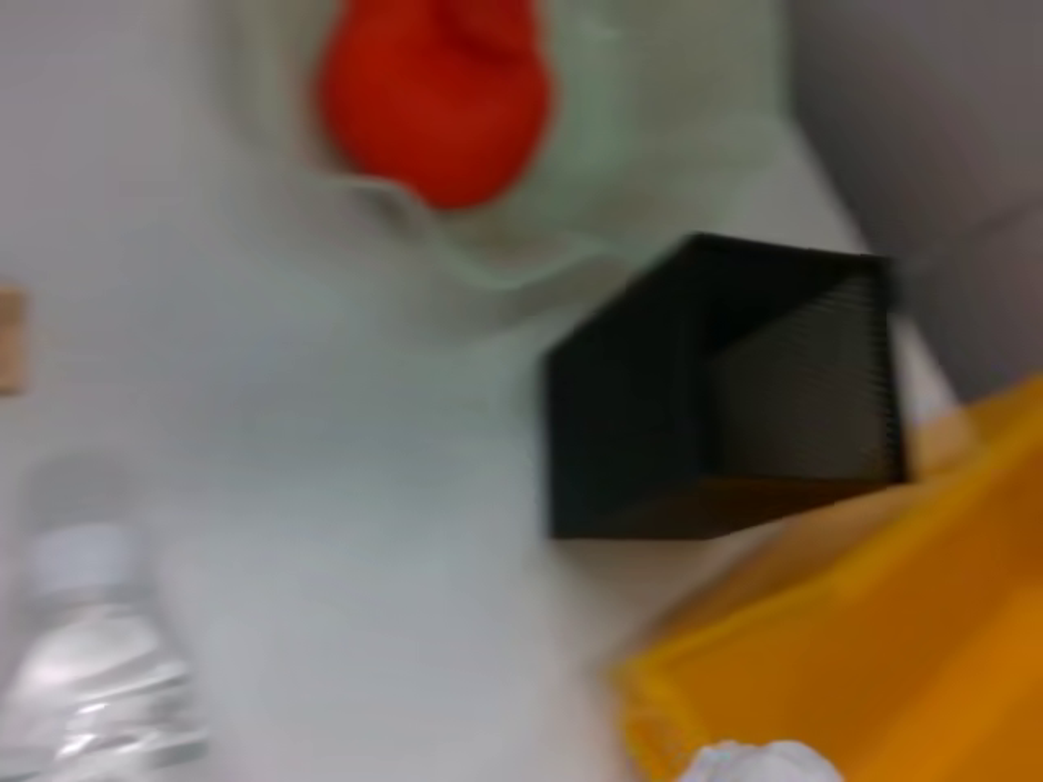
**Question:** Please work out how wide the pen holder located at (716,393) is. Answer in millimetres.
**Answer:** 123

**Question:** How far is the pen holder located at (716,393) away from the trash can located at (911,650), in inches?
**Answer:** 5.2

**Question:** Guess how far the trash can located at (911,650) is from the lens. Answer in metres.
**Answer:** 0.402

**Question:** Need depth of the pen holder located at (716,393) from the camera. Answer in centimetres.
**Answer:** 39.0

